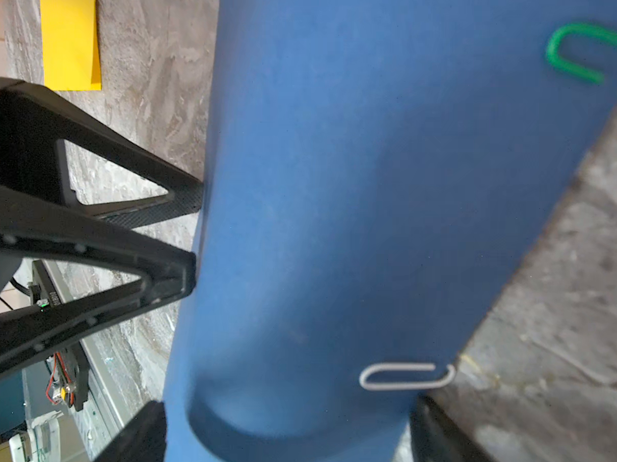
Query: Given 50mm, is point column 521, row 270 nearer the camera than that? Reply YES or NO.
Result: NO.
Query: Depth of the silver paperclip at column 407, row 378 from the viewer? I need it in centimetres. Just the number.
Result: 9.7
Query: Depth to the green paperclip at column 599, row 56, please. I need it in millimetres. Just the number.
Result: 62
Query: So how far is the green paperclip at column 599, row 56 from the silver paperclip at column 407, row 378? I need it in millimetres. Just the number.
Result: 79
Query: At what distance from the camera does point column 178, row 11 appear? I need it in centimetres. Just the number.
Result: 15.5
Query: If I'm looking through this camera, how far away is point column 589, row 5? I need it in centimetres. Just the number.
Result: 6.0
